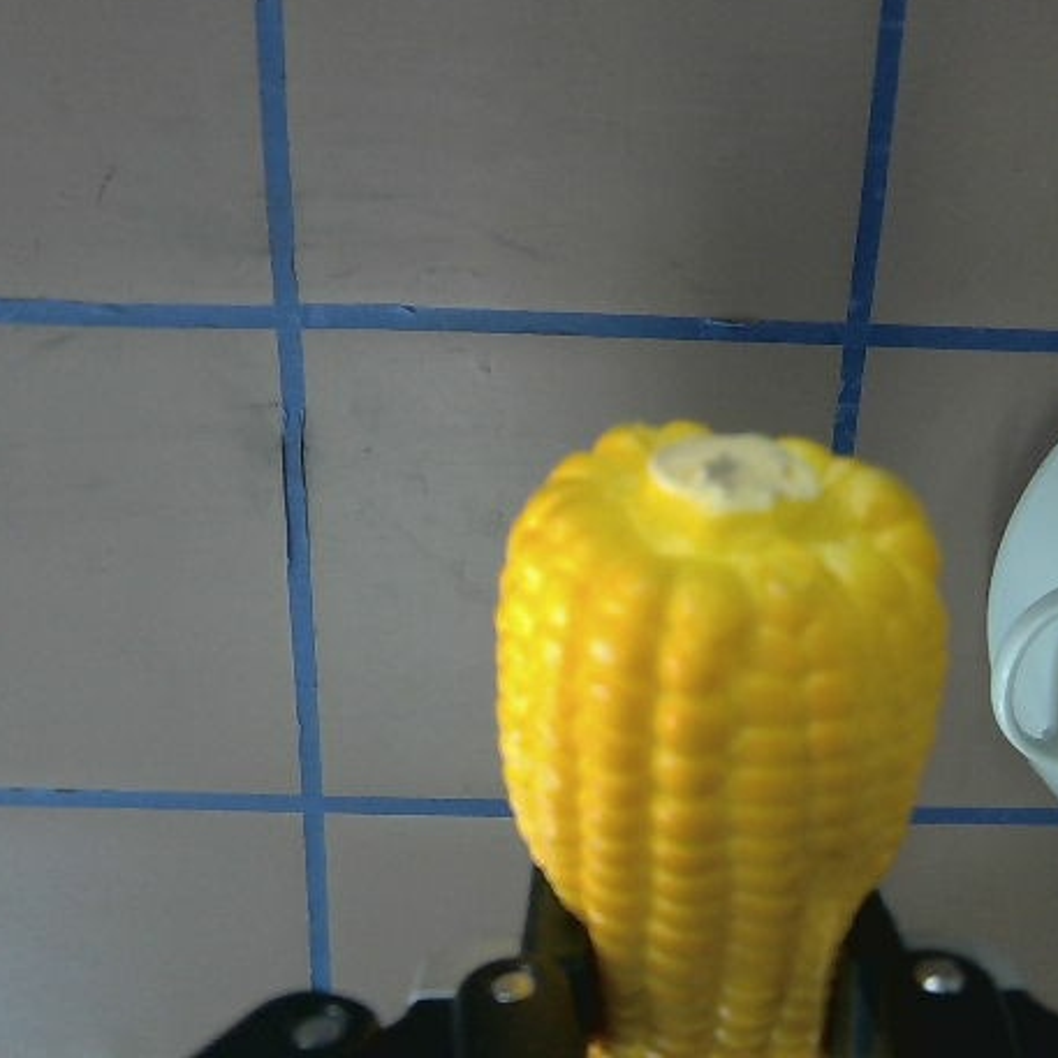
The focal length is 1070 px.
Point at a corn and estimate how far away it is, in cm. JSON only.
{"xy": [723, 619], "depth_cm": 10.2}
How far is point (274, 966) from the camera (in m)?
0.553
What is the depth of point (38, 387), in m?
0.453
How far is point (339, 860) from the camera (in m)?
0.533
